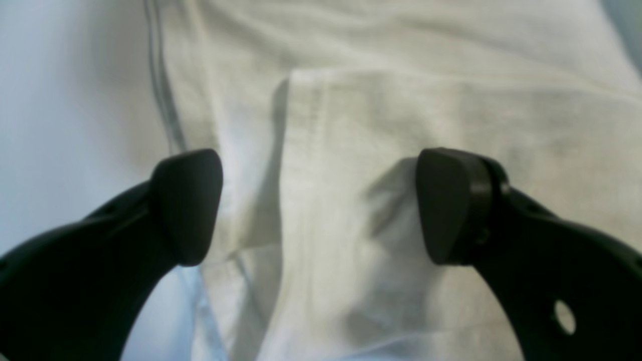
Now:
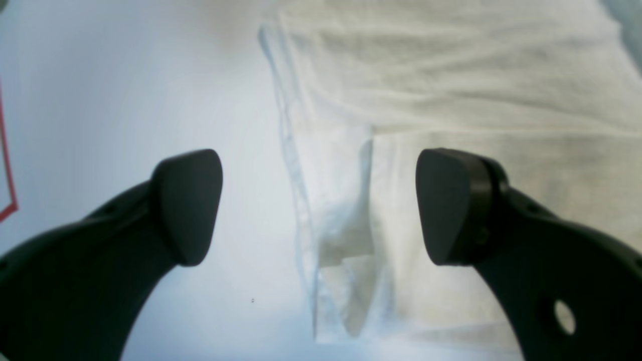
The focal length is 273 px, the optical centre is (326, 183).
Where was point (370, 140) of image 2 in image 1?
[287, 77]
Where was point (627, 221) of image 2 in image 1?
[595, 200]
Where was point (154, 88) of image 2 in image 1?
out of view
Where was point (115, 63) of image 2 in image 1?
out of view
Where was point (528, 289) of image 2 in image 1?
on the gripper
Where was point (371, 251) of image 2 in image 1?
[278, 239]
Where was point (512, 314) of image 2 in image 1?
on the gripper
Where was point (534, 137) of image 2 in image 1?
[500, 87]
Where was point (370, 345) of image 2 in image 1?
out of view
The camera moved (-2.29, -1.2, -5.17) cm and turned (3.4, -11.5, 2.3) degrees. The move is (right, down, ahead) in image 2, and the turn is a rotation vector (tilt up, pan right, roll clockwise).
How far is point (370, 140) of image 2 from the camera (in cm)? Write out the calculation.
In image 1: (287, 77)
Lens distortion: small
With the camera's turn undone = (287, 77) rotated by (-3.4, 11.5, -2.3) degrees = (339, 97)
Parallax in y = 97 - 140 = -43 px
Pixels from centre = 97 - 183 = -86 px
Depth = (focal length * move down - pixels from centre * move ahead) / parallax = (273 * (-1.2) - (-86) * (-5.17)) / (-43) = (-327.6 - 444.62) / (-43) = -772.22 / (-43) = 18.0 cm
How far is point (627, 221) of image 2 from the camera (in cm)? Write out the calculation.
In image 1: (595, 200)
Lens distortion: too large to triangulate
Estimated depth ~ 14.0 cm
